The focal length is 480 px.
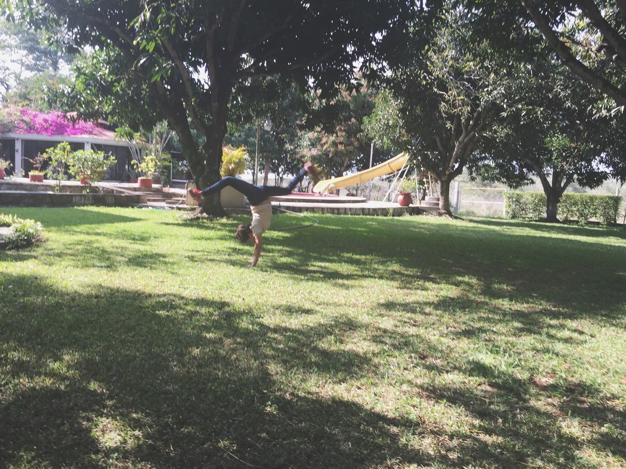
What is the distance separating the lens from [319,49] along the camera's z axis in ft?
36.5

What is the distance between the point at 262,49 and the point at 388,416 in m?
10.7

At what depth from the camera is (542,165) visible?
77.5ft

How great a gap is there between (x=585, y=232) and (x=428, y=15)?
11602 mm

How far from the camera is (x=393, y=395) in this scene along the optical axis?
3.18 meters

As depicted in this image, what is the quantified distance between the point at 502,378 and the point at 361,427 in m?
1.37

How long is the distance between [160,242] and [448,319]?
5801mm

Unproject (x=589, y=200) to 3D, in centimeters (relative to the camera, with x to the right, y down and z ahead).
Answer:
(1405, -175, 2447)

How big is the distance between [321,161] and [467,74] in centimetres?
1536

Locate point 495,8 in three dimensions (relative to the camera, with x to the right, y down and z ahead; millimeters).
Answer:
(3200, -3981, 8461)

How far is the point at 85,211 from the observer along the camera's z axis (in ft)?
46.0

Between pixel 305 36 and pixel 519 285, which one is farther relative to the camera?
pixel 305 36

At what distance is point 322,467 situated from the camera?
2379 millimetres

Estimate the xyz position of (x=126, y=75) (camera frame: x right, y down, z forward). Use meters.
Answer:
(-4.43, -3.77, 11.43)

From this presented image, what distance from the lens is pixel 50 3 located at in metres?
10.2

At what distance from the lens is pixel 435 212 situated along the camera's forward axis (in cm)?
2186

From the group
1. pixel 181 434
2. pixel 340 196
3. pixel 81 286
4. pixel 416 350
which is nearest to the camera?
pixel 181 434

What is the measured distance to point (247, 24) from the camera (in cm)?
980

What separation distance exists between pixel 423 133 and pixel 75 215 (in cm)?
951

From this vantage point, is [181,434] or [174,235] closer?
[181,434]

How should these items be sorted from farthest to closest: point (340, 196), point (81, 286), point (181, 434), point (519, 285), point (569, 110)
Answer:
point (340, 196) → point (569, 110) → point (519, 285) → point (81, 286) → point (181, 434)

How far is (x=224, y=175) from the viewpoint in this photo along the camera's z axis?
20.7 meters

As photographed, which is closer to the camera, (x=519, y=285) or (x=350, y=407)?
(x=350, y=407)
